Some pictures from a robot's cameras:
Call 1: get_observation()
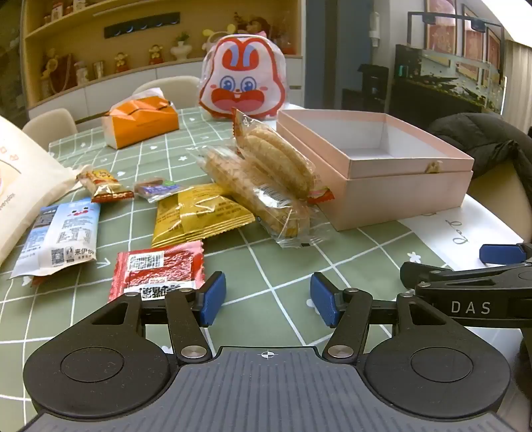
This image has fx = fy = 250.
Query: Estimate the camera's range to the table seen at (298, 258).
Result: approximately 0.187 m
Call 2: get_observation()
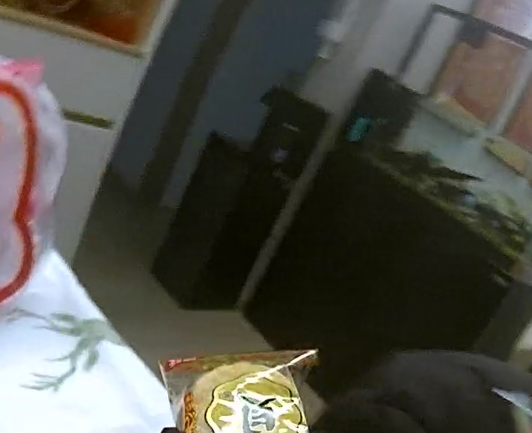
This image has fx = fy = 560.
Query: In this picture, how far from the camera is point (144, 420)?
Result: approximately 0.416 m
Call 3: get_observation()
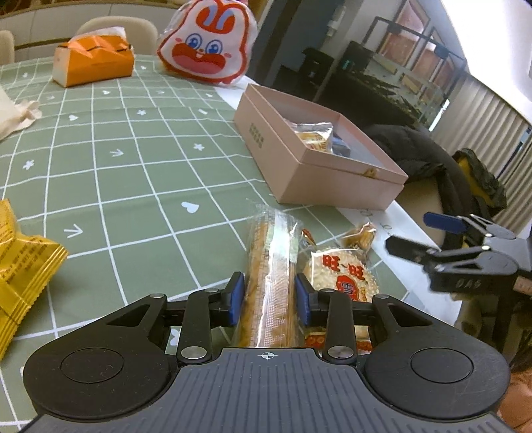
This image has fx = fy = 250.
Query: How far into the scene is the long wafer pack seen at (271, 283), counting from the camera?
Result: approximately 0.129 m
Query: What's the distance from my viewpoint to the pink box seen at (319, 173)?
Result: approximately 0.246 m
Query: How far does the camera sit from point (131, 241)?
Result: approximately 0.157 m
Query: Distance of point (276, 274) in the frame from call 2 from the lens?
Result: approximately 2.431 m
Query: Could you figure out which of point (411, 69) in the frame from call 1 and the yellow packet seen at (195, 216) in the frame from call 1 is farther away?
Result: point (411, 69) in the frame from call 1
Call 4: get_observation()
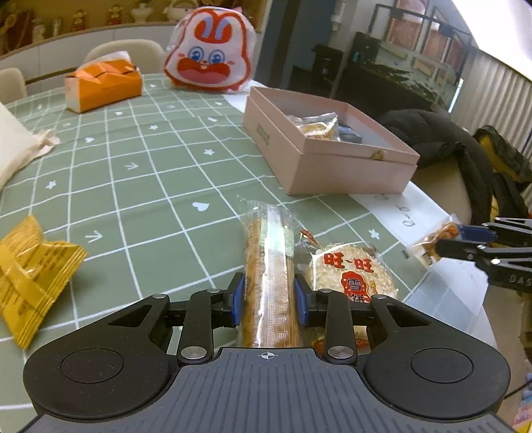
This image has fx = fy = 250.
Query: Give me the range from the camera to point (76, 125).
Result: approximately 0.296 m
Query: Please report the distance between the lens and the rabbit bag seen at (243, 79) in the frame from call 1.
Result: approximately 0.486 m
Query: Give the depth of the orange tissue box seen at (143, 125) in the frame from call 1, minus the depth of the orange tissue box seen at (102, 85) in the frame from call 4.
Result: 0.095 m
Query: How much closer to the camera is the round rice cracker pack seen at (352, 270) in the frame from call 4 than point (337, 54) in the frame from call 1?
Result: 2.283 m
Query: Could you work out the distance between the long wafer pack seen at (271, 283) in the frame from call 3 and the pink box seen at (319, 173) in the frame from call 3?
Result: approximately 0.151 m
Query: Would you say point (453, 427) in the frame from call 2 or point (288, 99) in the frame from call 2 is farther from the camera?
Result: point (288, 99) in the frame from call 2
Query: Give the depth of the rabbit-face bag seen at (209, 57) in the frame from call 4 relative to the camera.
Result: approximately 0.450 m
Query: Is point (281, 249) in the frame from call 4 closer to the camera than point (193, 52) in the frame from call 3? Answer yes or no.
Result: yes
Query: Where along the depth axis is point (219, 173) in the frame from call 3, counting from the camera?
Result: approximately 0.254 m
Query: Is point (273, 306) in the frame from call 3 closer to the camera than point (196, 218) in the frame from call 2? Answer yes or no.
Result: yes
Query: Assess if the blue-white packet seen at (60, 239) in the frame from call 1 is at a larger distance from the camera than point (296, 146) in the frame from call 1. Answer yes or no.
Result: no
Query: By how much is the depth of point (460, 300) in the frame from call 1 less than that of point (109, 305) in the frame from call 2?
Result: 1.984 m
